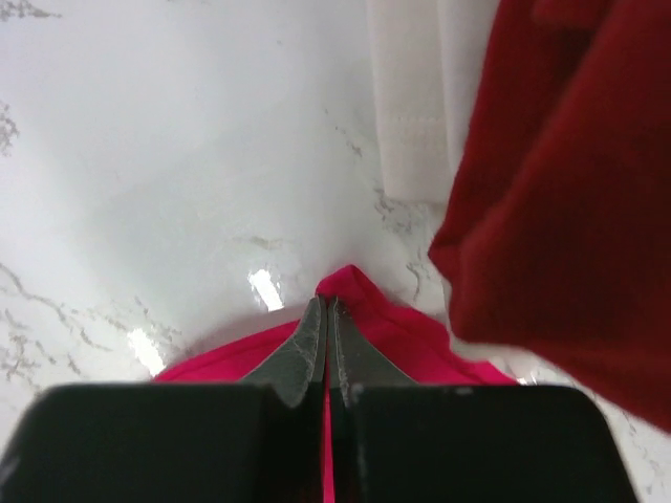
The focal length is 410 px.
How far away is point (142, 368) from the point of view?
175mm

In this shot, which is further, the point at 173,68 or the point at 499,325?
the point at 173,68

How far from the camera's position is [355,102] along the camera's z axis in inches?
5.53

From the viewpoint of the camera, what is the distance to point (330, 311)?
0.13 m

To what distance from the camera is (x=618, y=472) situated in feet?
0.10

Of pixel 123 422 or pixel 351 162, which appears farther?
pixel 351 162

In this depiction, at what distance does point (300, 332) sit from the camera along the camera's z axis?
0.11m

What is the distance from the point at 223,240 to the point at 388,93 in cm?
8.6

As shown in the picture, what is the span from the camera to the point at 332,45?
137 mm

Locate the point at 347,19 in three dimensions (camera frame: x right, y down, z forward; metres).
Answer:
(0.005, -0.077, 0.134)

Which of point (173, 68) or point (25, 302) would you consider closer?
point (173, 68)

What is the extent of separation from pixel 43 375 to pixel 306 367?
6.31 inches

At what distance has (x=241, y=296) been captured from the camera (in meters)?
0.16

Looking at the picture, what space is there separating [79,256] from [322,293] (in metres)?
0.10

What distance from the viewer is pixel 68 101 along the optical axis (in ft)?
0.49

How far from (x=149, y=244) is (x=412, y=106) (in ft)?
0.38

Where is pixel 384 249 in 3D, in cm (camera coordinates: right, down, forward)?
(1.9, -0.1, 15.2)

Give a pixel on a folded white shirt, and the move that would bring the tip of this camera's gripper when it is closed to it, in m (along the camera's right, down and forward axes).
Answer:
(409, 94), offset (0.020, -0.059, -0.050)
